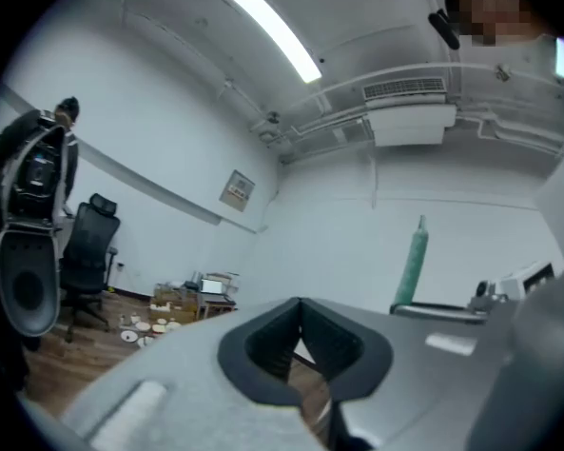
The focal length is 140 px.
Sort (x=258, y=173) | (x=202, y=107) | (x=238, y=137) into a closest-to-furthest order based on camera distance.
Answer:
(x=202, y=107), (x=238, y=137), (x=258, y=173)

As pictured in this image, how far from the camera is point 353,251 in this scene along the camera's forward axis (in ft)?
4.79

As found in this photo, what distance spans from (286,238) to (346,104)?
6.955 ft

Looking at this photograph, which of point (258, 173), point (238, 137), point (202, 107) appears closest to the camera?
point (202, 107)

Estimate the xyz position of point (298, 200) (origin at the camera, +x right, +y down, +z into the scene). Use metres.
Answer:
(0.261, -0.412, 2.298)

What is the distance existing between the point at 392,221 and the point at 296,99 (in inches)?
79.87

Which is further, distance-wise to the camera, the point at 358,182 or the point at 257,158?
the point at 257,158

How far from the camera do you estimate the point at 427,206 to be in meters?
1.07

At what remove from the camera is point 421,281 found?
0.91 m

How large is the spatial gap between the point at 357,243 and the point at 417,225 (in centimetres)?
67.1

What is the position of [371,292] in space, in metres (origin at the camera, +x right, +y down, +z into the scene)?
(0.872, 0.667, 1.179)

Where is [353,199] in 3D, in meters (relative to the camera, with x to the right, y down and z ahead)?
(0.910, -0.341, 1.694)

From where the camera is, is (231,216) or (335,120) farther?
(231,216)

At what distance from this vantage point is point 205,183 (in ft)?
6.10

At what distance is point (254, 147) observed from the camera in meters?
2.33

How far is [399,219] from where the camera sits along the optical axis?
4.084 ft

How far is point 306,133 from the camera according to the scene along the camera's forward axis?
2.02 m

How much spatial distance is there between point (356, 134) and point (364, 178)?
870 millimetres

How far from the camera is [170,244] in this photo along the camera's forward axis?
1.63 metres

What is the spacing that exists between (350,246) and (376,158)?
53.21 inches

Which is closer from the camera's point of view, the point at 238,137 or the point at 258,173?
the point at 238,137

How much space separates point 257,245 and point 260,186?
3.442 ft

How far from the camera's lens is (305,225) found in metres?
2.01
